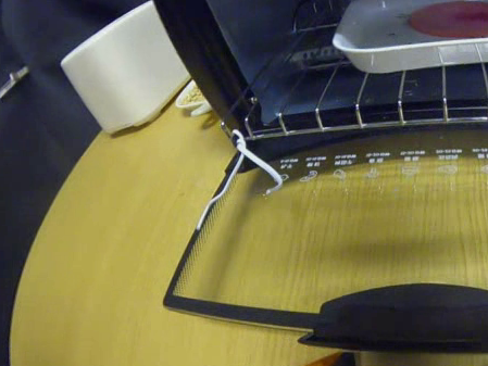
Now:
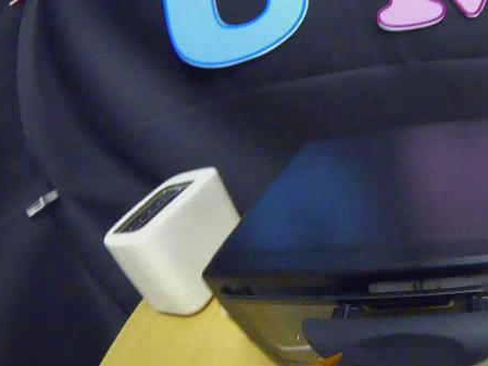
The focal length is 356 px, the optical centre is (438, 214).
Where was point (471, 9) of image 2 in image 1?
out of view
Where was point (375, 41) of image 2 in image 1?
out of view
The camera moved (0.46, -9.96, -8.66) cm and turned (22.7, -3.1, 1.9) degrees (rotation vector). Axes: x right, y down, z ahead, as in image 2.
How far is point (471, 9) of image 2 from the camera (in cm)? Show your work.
In image 1: out of view, so can't triangulate
Estimated depth ~ 55.7 cm
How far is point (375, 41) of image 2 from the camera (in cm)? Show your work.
In image 1: out of view, so can't triangulate
Estimated depth ~ 58.3 cm
